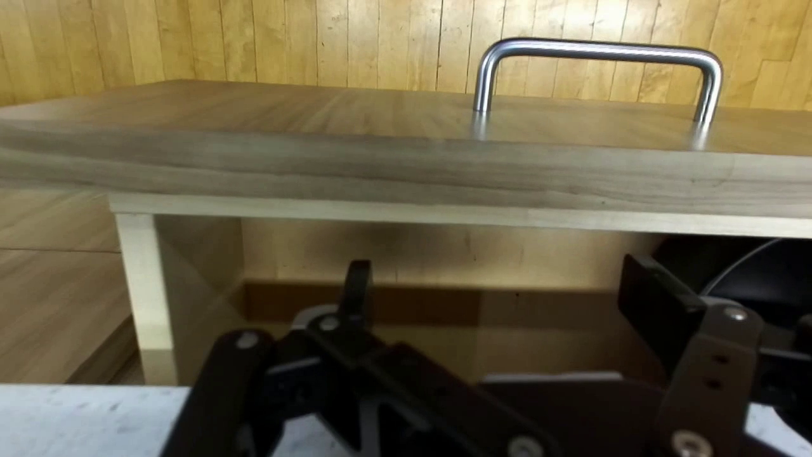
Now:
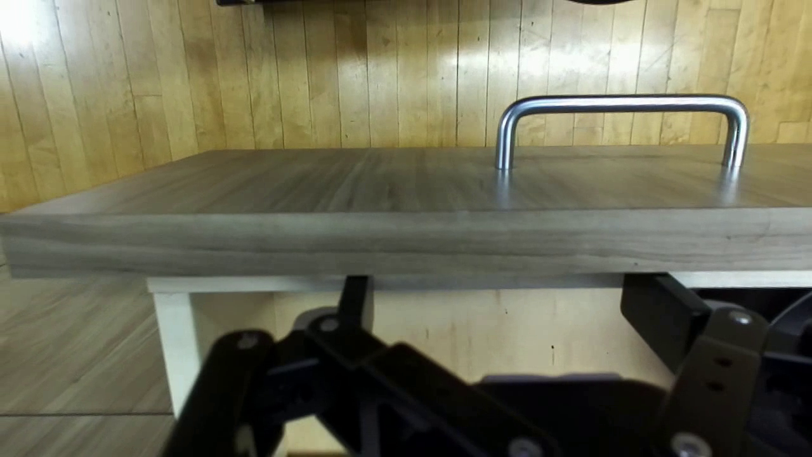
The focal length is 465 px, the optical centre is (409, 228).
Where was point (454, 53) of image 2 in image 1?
out of view
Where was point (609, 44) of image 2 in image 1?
out of view
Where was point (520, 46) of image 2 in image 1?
out of view
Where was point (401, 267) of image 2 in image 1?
moved
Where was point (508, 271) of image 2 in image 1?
moved
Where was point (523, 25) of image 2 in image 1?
out of view
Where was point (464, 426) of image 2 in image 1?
on the gripper
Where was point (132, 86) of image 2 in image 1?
out of view
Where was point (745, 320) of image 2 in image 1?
on the gripper
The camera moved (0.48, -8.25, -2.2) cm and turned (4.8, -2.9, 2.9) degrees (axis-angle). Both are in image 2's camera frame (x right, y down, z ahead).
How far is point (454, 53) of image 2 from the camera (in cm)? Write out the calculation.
Same point in image 1: out of view, so can't triangulate
Depth ~ 88.7 cm
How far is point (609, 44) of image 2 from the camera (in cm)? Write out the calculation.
Same point in image 1: out of view, so can't triangulate
Depth ~ 86.5 cm
